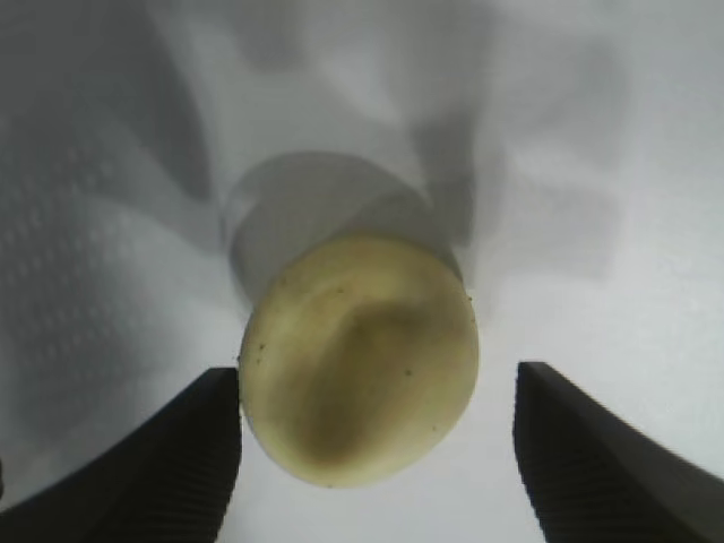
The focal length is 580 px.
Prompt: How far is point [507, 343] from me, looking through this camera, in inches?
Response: approximately 6.4 in

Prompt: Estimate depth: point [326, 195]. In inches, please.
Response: approximately 6.2 in

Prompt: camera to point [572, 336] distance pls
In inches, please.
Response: approximately 6.3 in

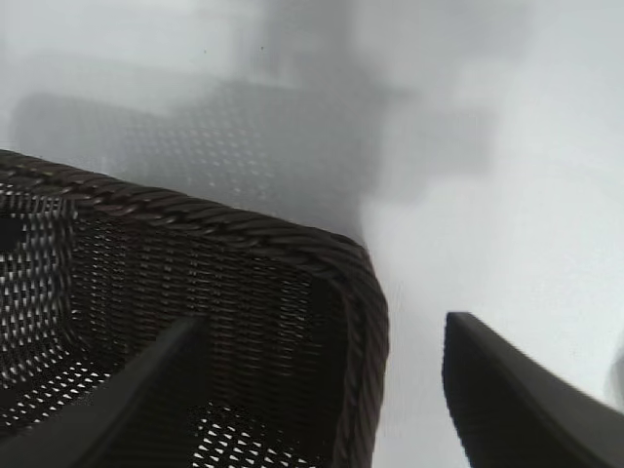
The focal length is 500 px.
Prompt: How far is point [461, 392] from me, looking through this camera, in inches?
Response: approximately 4.3 in

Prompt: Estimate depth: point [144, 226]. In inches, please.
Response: approximately 12.9 in

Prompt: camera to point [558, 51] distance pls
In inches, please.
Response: approximately 9.7 in

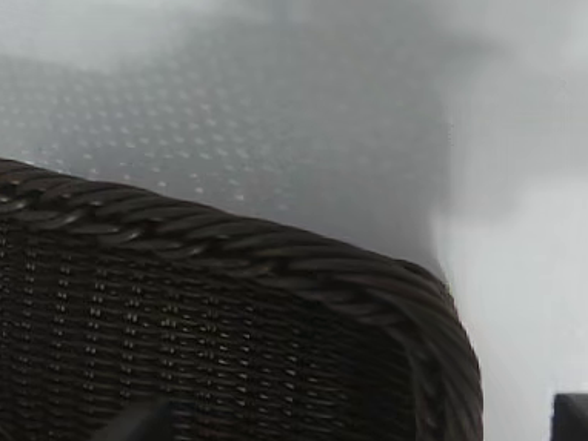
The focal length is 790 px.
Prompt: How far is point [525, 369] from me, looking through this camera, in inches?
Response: approximately 10.5 in

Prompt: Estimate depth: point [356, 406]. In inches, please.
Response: approximately 11.4 in

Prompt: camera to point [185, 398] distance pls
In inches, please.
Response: approximately 12.5 in

